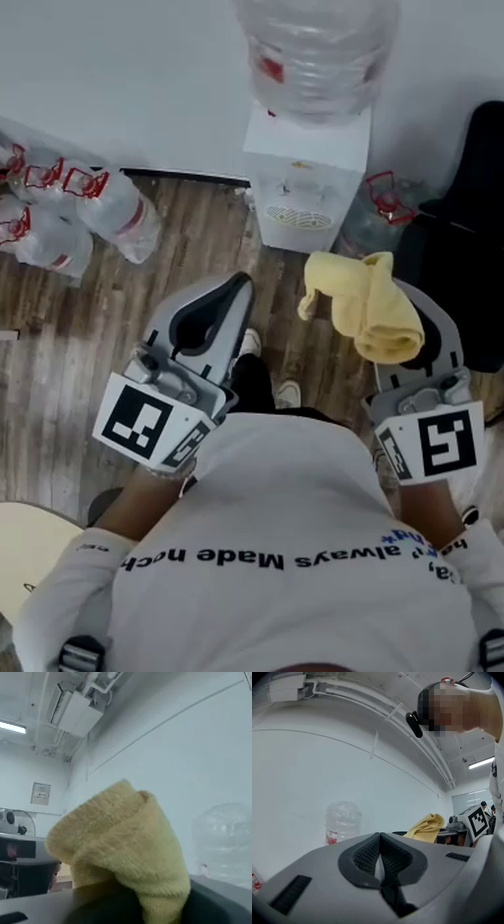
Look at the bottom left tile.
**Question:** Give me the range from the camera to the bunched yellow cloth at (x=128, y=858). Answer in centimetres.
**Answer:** 7.3 cm

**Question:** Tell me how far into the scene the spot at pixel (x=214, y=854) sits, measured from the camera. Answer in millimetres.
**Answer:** 400 mm

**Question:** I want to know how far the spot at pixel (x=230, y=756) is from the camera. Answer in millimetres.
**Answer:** 617 mm

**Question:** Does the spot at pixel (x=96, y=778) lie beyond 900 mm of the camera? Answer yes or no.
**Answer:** Yes

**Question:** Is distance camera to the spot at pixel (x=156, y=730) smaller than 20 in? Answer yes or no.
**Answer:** No

